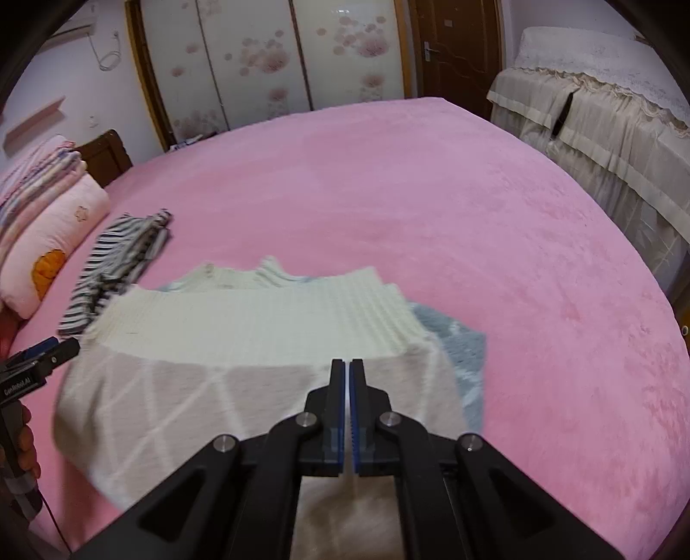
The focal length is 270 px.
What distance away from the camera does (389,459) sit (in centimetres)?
6.5

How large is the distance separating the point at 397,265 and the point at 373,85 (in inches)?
74.12

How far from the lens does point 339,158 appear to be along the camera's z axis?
48.3cm

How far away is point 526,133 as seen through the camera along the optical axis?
89.5cm

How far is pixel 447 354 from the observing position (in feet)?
0.59

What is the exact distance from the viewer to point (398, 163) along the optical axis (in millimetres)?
428

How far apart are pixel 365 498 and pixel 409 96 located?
6.933 feet

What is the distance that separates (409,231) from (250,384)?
230 mm

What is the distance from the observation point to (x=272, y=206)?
0.38 meters

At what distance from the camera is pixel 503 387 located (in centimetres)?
16.2

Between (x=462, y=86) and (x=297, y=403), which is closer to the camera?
(x=297, y=403)

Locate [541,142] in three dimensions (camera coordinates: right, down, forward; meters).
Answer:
(0.898, -0.717, 0.811)

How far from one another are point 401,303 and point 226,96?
219.7 cm

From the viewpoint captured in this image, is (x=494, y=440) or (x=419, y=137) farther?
(x=419, y=137)

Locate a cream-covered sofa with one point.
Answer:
[604, 129]

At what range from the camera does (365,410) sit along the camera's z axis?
3.35 inches

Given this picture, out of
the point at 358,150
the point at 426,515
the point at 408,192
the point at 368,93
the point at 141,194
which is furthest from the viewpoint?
the point at 368,93

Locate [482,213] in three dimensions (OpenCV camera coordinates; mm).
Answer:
(175, -109, 297)
